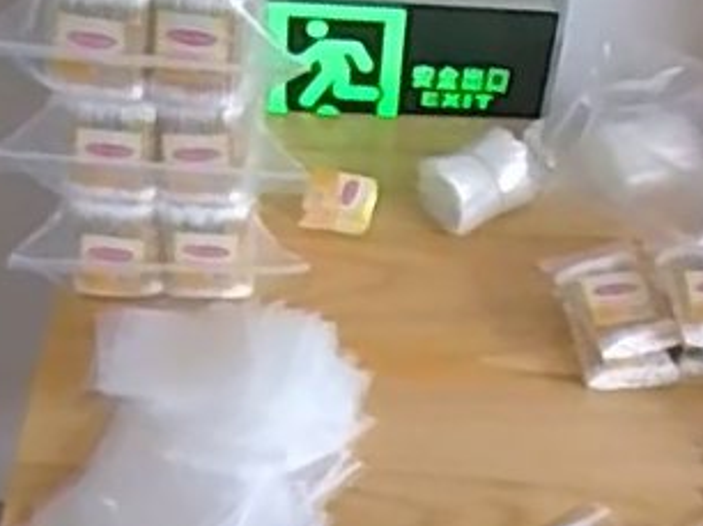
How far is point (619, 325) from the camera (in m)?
0.843
